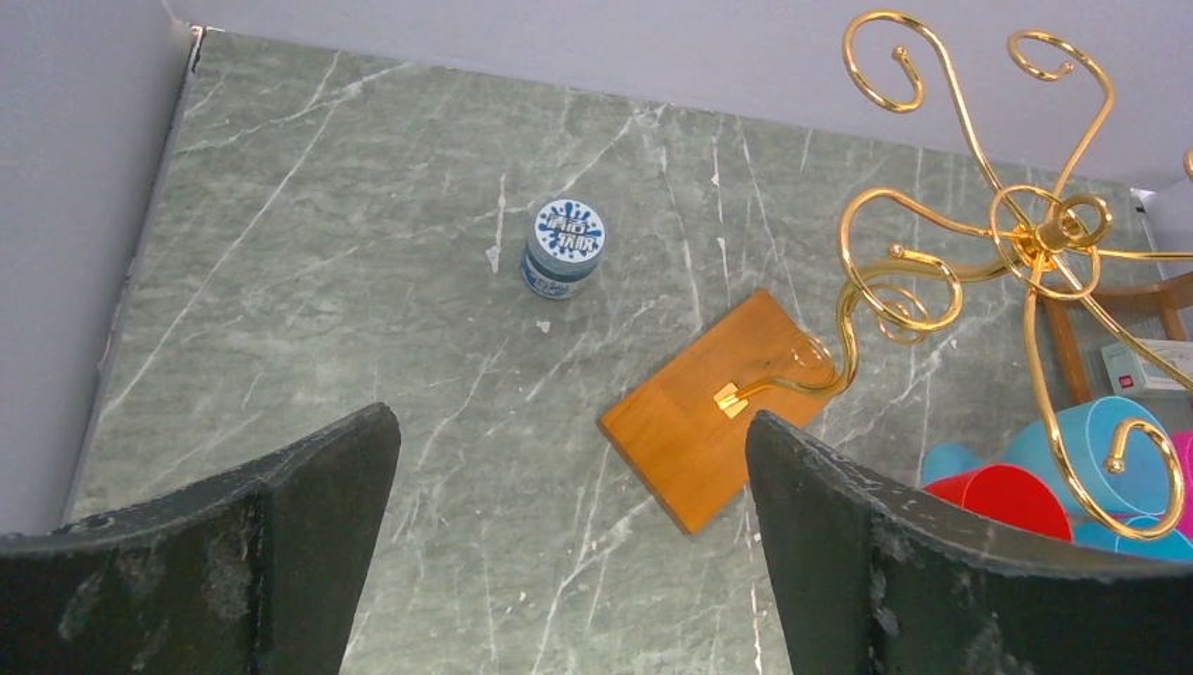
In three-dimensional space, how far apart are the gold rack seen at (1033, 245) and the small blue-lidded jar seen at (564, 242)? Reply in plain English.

31.5 cm

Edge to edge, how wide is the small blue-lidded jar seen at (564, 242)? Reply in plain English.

roughly 5.9 cm

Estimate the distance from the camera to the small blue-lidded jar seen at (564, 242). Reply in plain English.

Close to 48.9 cm.

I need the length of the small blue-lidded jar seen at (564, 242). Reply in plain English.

I'd say 8.7 cm.

